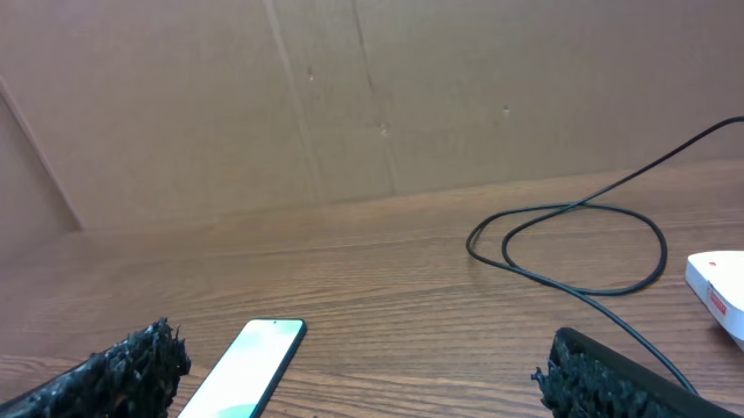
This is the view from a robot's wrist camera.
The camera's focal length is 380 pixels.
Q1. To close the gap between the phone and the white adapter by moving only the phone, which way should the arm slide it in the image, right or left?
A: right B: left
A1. A

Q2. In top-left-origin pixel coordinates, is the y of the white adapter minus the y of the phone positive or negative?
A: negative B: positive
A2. A

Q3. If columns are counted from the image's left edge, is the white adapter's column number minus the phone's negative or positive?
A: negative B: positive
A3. B

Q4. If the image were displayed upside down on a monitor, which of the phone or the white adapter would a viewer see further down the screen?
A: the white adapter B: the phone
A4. A

